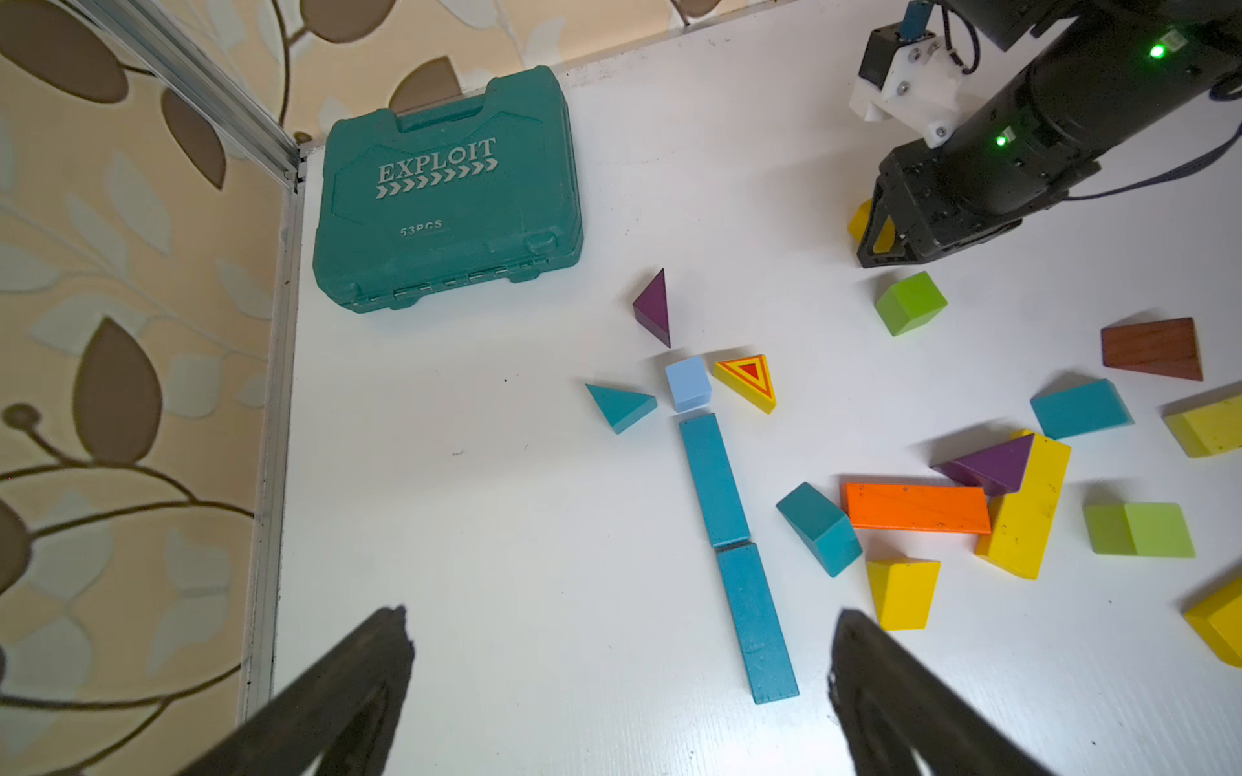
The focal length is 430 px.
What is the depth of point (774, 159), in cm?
41.3
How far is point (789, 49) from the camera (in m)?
0.45
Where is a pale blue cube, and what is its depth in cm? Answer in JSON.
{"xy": [690, 383], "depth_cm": 33.2}
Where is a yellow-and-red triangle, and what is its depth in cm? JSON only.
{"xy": [748, 379], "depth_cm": 32.8}
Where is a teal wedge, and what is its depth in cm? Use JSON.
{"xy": [622, 405], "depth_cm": 33.6}
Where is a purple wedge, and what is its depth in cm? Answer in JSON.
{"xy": [654, 305], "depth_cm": 35.7}
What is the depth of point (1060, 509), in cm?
29.8
